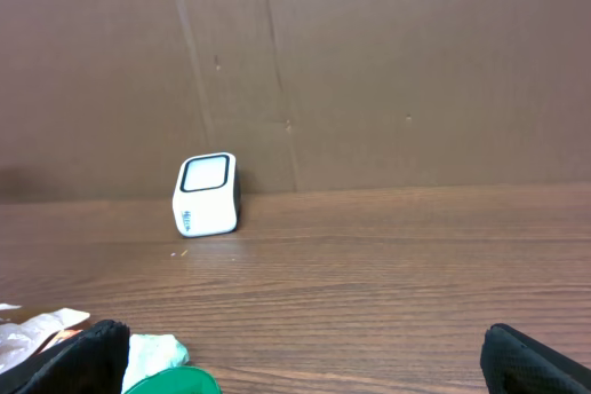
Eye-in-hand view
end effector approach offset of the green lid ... 7 cm.
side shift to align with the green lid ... Left: 7 cm.
